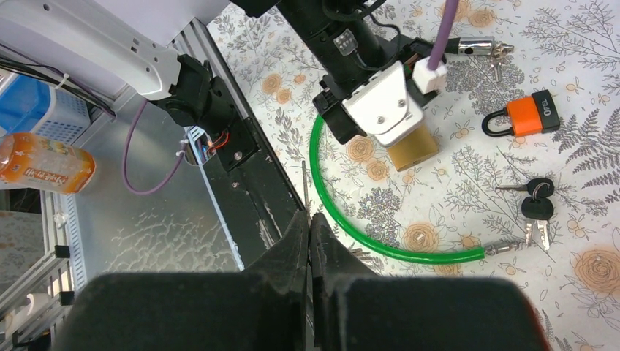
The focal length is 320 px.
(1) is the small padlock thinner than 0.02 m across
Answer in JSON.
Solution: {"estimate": false}
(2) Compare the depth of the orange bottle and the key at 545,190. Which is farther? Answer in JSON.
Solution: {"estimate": "orange bottle"}
